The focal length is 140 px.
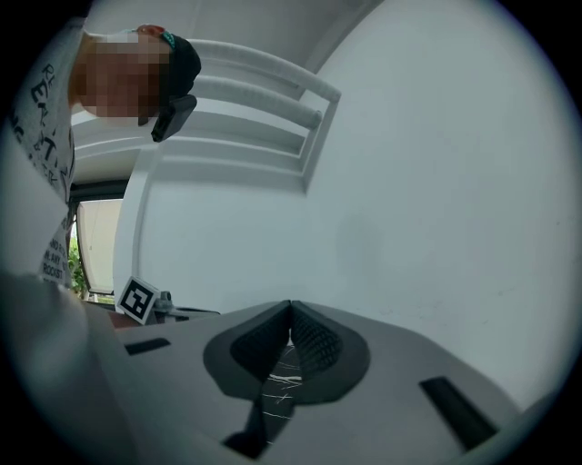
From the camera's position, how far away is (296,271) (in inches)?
29.80

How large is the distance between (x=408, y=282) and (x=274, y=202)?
76.3 cm

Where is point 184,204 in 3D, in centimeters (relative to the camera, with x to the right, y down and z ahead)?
(-54.0, -13.6, 57.0)

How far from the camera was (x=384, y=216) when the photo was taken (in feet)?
1.536

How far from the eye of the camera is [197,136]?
0.678 m

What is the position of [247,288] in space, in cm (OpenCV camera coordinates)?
(-21.7, 27.2, 61.6)

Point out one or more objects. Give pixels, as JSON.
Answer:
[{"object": "marble table", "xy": [278, 400]}]

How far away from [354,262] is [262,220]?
52.1 cm

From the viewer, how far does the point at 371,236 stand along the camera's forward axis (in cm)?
51.8

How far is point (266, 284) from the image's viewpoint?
0.663 m

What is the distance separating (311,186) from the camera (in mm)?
892

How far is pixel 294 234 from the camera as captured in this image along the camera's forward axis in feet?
2.685

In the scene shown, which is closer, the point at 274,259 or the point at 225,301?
the point at 225,301

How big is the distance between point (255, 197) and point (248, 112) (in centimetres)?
60.7

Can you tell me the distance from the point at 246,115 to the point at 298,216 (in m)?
0.761

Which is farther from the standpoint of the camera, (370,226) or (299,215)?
(299,215)

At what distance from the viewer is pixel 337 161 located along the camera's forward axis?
2.211ft

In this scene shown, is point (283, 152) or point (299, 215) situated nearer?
point (299, 215)
